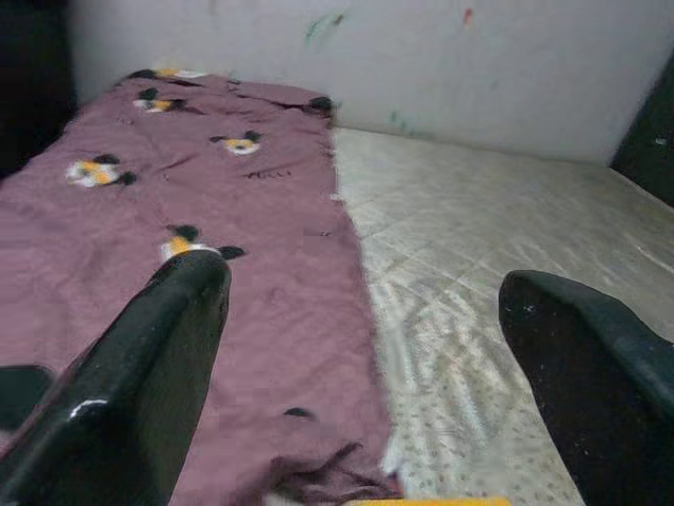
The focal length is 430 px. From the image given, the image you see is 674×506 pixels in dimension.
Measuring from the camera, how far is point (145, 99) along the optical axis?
1.080 m

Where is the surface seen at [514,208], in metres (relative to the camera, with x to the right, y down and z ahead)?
(0.444, -0.119, 1.092)

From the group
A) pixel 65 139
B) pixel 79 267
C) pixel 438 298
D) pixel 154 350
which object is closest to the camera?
pixel 154 350

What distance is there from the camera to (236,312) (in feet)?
1.869

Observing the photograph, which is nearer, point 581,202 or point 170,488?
point 170,488

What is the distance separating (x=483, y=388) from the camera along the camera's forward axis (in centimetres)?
57.0

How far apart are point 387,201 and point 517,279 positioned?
0.890 m

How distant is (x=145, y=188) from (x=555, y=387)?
817mm

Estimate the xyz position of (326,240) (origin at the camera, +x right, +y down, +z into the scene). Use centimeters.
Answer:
(-2.3, -2.4, 74.9)

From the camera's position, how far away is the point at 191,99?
1117mm

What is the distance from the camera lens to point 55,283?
54.9cm

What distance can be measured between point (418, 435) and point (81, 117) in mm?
967

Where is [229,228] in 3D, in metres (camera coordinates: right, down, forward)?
(-0.188, -0.045, 0.728)

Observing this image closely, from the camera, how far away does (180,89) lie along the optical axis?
3.743 ft

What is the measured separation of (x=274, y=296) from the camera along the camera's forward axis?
23.90 inches

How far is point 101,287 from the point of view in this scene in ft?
1.825

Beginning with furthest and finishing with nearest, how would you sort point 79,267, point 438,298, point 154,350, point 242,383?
1. point 438,298
2. point 79,267
3. point 242,383
4. point 154,350

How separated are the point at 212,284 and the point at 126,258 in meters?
0.592

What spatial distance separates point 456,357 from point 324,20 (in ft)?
3.369

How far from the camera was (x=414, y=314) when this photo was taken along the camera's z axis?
2.198 feet

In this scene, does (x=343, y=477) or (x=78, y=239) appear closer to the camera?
(x=343, y=477)

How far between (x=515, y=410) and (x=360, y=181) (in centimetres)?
63.9

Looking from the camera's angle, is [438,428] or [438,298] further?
[438,298]
